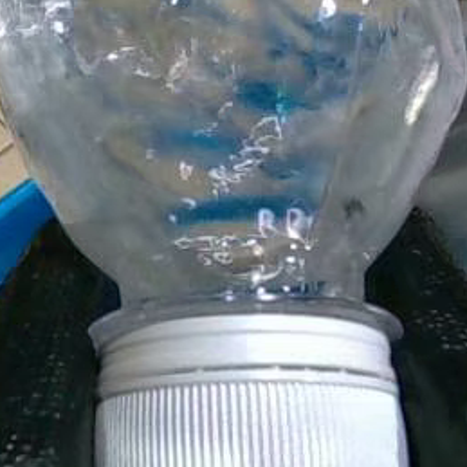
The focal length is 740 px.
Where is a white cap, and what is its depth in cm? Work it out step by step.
Pixel: (242, 419)
Edges: (95, 422), (400, 417)
Apparent size = sqrt((400 - 95)**2 + (422 - 417)**2) = 305 px
Real size ~ 2.6 cm
Distance = focal length * real size / apparent size = 740 * 2.6 / 305 = 6.3 cm
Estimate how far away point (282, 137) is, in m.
0.069
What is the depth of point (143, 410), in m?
0.062
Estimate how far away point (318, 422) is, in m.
0.059
